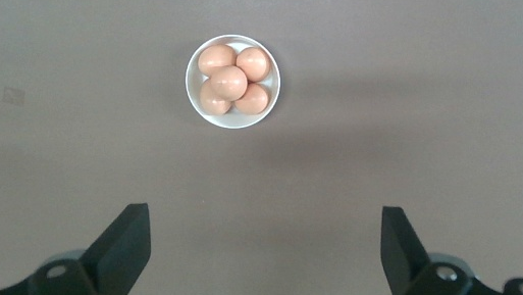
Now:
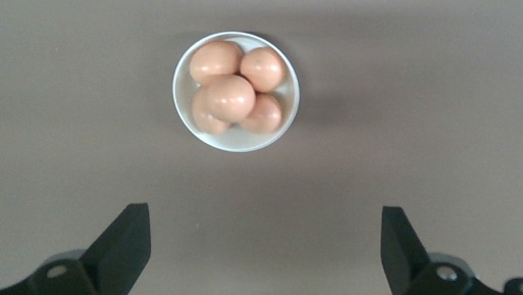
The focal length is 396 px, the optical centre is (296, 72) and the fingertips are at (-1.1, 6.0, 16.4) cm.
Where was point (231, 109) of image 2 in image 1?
[229, 88]
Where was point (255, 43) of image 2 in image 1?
[247, 45]
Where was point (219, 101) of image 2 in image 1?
[221, 82]
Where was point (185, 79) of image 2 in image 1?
[194, 73]
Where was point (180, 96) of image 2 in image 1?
[191, 86]
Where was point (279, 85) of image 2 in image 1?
[266, 75]
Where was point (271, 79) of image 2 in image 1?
[260, 70]
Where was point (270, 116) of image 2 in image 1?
[260, 99]
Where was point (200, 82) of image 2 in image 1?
[206, 73]
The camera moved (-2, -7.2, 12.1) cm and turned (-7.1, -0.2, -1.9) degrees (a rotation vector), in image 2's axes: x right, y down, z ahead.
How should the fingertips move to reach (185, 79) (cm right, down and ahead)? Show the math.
Match in image 1: (194, 73)
Lens distortion: small
With the camera's turn undone = (194, 73) rotated by (7.1, 0.2, 1.9) degrees = (196, 20)
Shift in y = 20 − 79 = -59 px
Pixels from centre = 20 − 72 = -52 px
Depth = (focal length × move down − pixels from centre × move ahead) / shift = (396 × (-7.2) − (-52) × 12.1) / (-59) = (-2851.2 − (-629.2)) / (-59) = -2222 / (-59) = 37.7 cm
Right of the camera = (x − centre x) × depth / focal length = (185 − 296) × 37.7 / 396 = -10.6 cm
Down from the camera = (y − centre y) × depth / focal length = (79 − 72) × 37.7 / 396 = 0.7 cm
From the fingertips = (right, down, depth) − fingertips = (-10.6, 0.7, 37.7) − (-1.1, 6.0, 16.4) = (-9.5, -5.3, 21.3) cm
Would closing now pinch that exact spot? no
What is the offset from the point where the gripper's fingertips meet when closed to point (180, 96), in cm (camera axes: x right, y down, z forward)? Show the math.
Match in image 1: (191, 86)
Lens distortion: small
With the camera's turn undone = (191, 86) rotated by (7.1, 0.2, 1.9) degrees = (192, 33)
Shift in y = 33 − 96 = -63 px
Pixels from centre = 33 − 72 = -39 px
Depth = (focal length × move down − pixels from centre × move ahead) / shift = (396 × (-7.2) − (-39) × 12.1) / (-63) = (-2851.2 − (-471.9)) / (-63) = -2379.3 / (-63) = 37.8 cm
Right of the camera = (x − centre x) × depth / focal length = (180 − 296) × 37.8 / 396 = -11.1 cm
Down from the camera = (y − centre y) × depth / focal length = (96 − 72) × 37.8 / 396 = 2.3 cm
From the fingertips = (right, down, depth) − fingertips = (-11.1, 2.3, 37.8) − (-1.1, 6.0, 16.4) = (-10.0, -3.7, 21.4) cm
Would closing now pinch that exact spot? no
